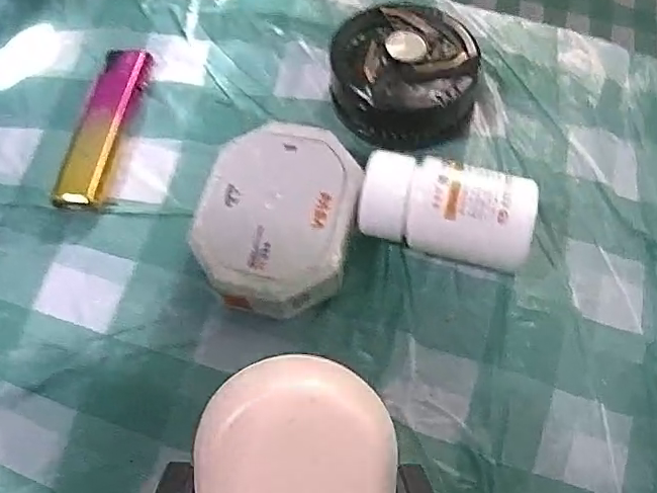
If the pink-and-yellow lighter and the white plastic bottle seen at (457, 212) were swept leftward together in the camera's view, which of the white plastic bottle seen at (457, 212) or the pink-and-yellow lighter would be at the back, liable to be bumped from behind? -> the white plastic bottle
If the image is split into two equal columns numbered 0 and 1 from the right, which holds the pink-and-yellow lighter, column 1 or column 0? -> column 1
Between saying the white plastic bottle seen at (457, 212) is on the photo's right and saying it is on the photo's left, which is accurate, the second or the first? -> the first
